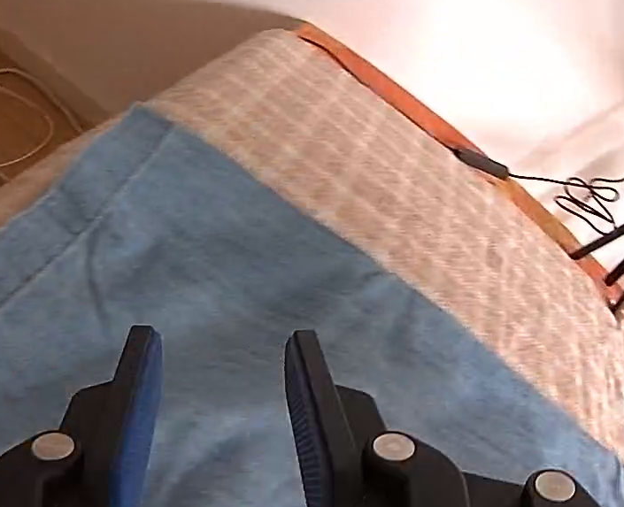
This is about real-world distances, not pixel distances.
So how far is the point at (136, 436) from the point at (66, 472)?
Somewhere around 0.017 metres.

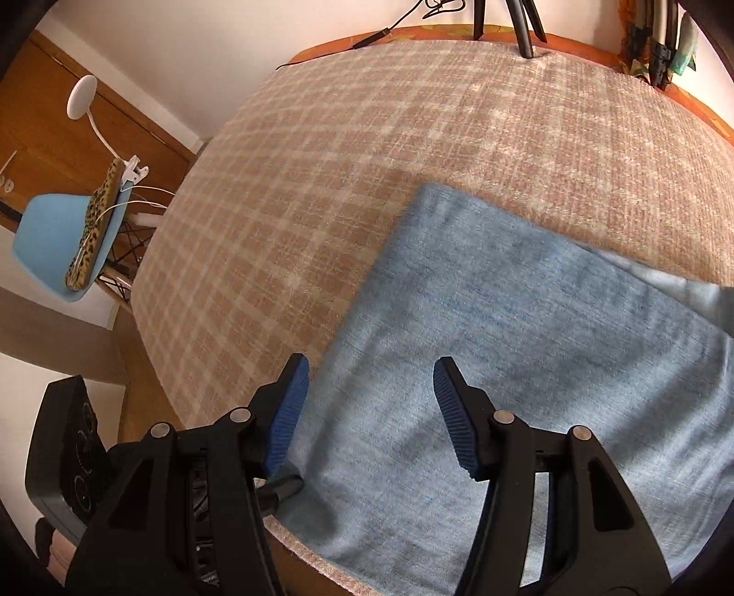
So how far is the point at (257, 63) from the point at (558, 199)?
Somewhere around 0.824 metres.

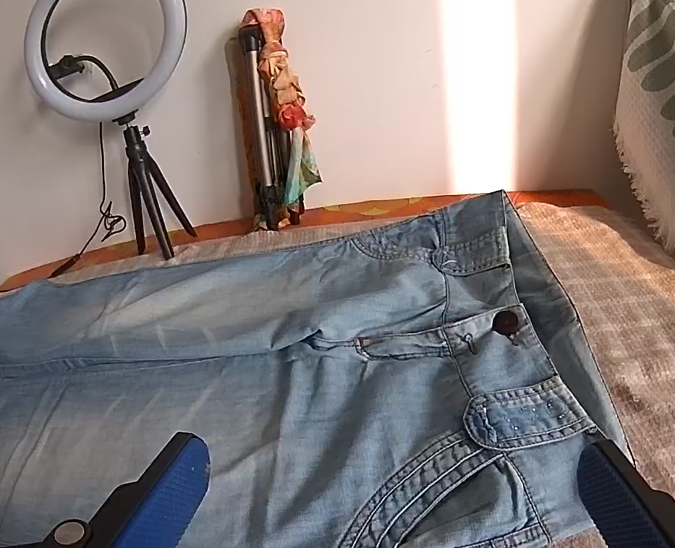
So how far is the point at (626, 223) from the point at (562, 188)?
Somewhere around 0.160 metres.

